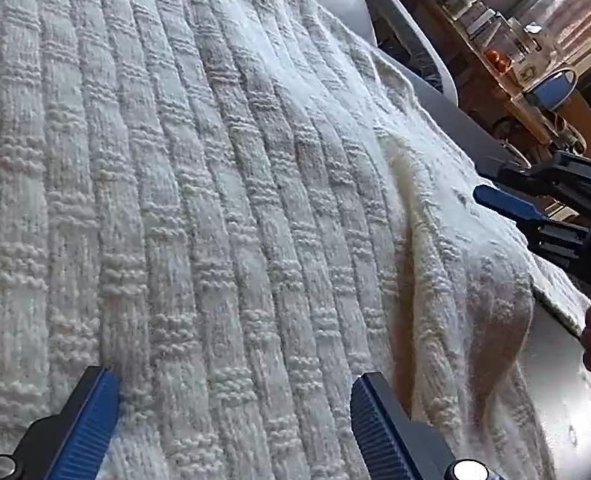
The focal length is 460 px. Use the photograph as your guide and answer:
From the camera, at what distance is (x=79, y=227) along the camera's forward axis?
0.397ft

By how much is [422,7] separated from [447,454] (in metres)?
1.509

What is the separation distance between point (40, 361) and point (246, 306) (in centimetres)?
6.9

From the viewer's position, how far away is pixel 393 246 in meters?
0.221

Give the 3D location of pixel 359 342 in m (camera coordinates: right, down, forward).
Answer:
(0.025, 0.040, 0.175)

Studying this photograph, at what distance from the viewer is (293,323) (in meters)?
0.157

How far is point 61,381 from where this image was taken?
9.7 centimetres

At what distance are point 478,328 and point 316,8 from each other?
302 millimetres

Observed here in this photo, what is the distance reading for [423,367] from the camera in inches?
7.32

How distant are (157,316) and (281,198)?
3.21 inches

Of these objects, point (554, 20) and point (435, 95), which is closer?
point (435, 95)

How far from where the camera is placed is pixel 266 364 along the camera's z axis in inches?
5.47

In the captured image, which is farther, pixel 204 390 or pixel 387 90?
pixel 387 90

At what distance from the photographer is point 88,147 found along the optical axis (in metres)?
0.137

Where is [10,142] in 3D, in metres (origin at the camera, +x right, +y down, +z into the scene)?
(-0.084, -0.030, 0.117)

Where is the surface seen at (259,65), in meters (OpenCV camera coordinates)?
(-0.017, -0.092, 0.233)

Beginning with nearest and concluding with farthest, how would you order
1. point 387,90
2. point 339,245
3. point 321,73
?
point 339,245, point 321,73, point 387,90

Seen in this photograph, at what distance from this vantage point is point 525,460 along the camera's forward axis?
222 millimetres

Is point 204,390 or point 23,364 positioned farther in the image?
point 204,390

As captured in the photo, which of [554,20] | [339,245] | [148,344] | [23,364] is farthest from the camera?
[554,20]

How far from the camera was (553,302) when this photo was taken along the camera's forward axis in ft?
1.563

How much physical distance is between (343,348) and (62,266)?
103 mm

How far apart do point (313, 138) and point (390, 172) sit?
0.063 meters
